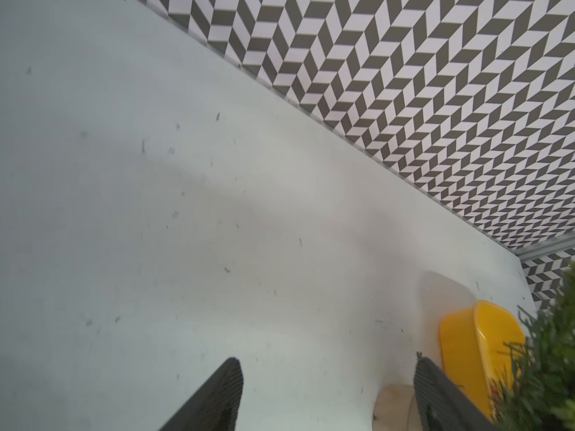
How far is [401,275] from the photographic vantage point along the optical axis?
1.251ft

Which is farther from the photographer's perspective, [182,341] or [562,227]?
[562,227]

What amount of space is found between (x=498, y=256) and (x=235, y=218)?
0.748 metres

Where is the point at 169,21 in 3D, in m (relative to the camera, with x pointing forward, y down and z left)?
(0.372, -0.257, 0.164)

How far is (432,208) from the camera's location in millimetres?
532

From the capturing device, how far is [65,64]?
271 mm

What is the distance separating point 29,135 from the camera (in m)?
0.227

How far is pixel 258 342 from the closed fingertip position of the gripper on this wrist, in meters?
0.160

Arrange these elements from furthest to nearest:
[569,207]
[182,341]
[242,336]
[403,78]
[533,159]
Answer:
[569,207]
[533,159]
[403,78]
[242,336]
[182,341]

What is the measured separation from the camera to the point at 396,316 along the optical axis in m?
0.337

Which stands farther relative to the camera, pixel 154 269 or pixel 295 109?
pixel 295 109

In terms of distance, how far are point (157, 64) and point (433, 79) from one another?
1.266 feet

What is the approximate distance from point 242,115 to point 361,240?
9.87 inches

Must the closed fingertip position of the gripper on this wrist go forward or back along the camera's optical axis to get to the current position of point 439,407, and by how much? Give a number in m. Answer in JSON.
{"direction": "back", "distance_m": 0.028}

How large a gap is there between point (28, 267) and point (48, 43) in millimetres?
218

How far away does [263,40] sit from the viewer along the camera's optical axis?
1.196 ft

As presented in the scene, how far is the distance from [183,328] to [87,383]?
6.3cm

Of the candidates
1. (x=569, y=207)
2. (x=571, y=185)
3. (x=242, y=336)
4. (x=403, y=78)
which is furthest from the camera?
(x=569, y=207)

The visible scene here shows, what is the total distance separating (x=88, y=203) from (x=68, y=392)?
0.434 feet

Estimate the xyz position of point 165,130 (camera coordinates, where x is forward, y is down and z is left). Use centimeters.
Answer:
(29.1, -8.8, 13.5)

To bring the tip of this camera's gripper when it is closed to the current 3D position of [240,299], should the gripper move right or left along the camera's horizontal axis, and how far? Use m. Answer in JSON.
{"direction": "left", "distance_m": 0.056}

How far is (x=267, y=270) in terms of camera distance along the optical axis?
0.273 m

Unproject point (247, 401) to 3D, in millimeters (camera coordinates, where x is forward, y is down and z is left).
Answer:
(210, 153, 35)

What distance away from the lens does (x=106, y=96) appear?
27.6 cm

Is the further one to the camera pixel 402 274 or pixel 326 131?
pixel 326 131

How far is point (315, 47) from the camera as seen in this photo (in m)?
0.358

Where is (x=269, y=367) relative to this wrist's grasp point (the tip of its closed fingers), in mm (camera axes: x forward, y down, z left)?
(136, 83, 26)
